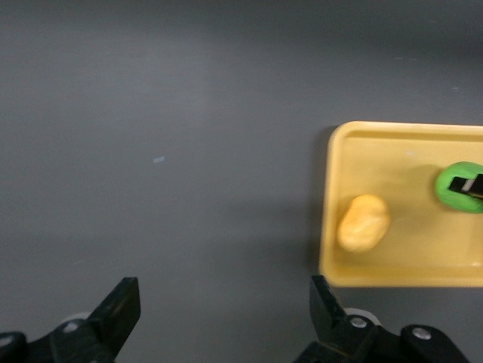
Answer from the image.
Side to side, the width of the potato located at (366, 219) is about 6.4 cm.
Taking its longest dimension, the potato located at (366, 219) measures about 9.4 cm.
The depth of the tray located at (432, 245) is 49.7 cm.
